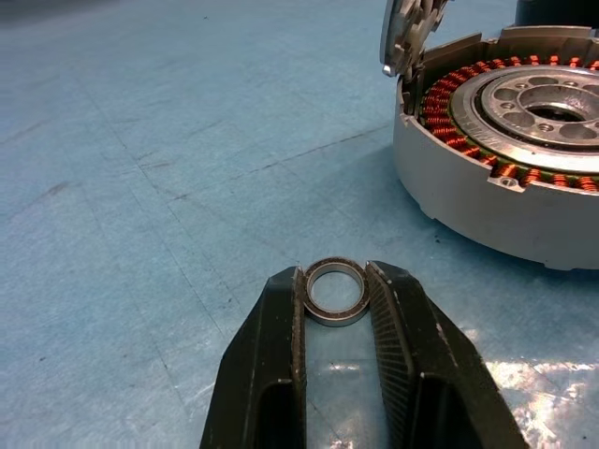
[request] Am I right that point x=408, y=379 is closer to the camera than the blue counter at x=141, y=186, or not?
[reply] Yes
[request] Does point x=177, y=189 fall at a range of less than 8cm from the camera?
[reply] No
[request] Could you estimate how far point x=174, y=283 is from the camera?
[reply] 11.5cm
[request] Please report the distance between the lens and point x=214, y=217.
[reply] 13.4cm
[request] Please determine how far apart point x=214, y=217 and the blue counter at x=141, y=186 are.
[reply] 4.0cm
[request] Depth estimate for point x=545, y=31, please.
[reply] 13.3cm
